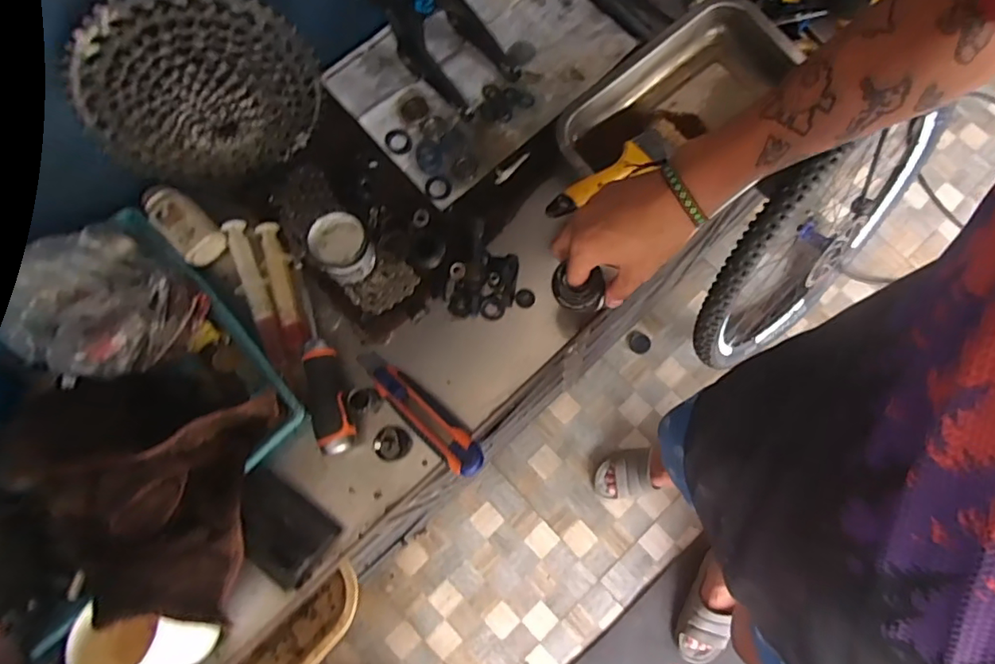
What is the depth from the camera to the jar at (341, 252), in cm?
54.4
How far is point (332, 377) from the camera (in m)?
0.527
